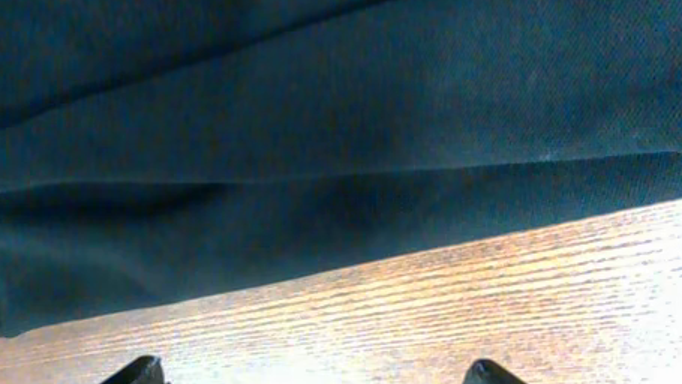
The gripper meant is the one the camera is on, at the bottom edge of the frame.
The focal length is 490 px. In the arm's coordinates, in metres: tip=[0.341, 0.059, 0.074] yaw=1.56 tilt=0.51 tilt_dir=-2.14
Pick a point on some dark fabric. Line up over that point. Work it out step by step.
Dark fabric: at (162, 120)
Spot straight below the gripper: (418, 269)
Gap right in the picture ≈ -0.105 m
Gap up in the picture ≈ 0.051 m
Picture right, in the arm's axes = (cos(yaw), sin(yaw)) = (cos(1.56), sin(1.56)) = (0.011, 1.000)
Picture up, in the arm's axes = (-sin(yaw), cos(yaw)) = (-1.000, 0.011)
Move = gap right · picture right + gap up · picture up = -0.105 · (0.011, 1.000) + 0.051 · (-1.000, 0.011) = (-0.052, -0.104) m
New position = tip + move = (0.341, 0.059) + (-0.052, -0.104) = (0.289, -0.045) m
Distance to move = √((-0.052)² + (-0.104)²) = 0.116 m
Lined up to begin with (within 0.02 m)? 0.116 ≥ 0.02, so no
